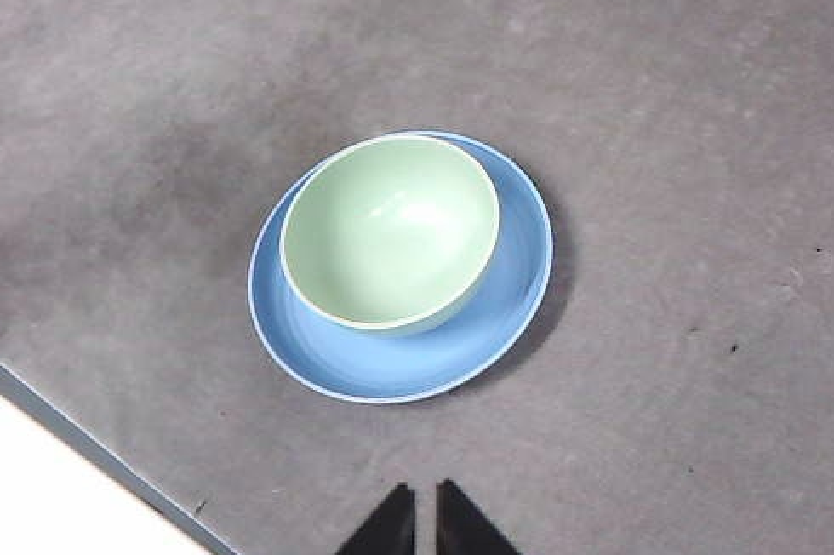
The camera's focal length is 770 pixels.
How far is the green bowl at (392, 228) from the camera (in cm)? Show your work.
Real span ≈ 12.9 cm
Edges: (344, 324), (436, 140)
Span in the image = √((436 - 344)² + (324 - 140)²) = 206 px
Distance from the camera = focal length · real span / span in the image = 770 · 12.9 / 206 = 48.2 cm
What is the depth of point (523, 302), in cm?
47.4
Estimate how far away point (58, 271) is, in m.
0.57
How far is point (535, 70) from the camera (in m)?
0.56
